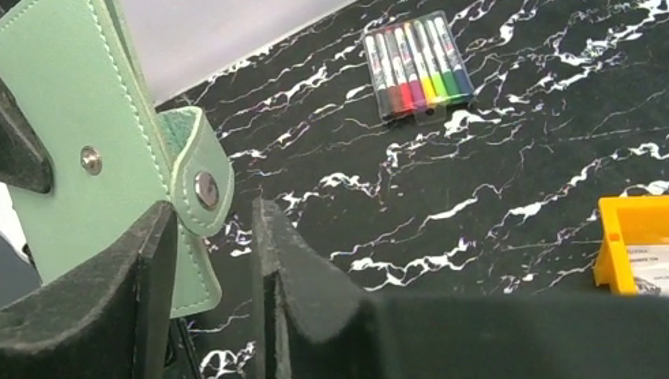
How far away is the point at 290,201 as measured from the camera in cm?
65.2

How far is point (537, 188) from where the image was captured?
23.60 inches

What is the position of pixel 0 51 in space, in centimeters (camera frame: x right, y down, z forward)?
(-10.6, -4.4, 17.1)

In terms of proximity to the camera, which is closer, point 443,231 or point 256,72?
point 443,231

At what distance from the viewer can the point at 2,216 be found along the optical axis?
488 millimetres

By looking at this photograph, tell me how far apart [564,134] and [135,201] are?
54.4 cm

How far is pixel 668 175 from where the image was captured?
0.582 meters

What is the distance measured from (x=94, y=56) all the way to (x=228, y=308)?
0.472 meters

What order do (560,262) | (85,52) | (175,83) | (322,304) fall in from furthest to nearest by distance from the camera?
(175,83)
(560,262)
(85,52)
(322,304)

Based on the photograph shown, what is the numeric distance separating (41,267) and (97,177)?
2.02 inches

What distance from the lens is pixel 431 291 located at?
566 mm

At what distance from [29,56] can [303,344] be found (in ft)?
0.494

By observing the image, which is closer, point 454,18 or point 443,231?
point 443,231

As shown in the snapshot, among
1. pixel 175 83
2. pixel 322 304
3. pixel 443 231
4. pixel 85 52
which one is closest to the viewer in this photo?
pixel 322 304

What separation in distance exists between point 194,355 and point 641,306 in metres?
0.584

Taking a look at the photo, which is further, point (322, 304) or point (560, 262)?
point (560, 262)

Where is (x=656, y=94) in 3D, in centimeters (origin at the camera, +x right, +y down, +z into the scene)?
(31.3, -9.5, 63.0)

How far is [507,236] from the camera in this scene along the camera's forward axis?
0.580 metres

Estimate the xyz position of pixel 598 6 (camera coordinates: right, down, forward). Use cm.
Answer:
(29.7, -21.0, 70.7)

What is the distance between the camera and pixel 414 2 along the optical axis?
30.75 inches

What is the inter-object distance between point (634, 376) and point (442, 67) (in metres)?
0.681

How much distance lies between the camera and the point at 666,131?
1.987 ft

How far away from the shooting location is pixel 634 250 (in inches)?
20.65
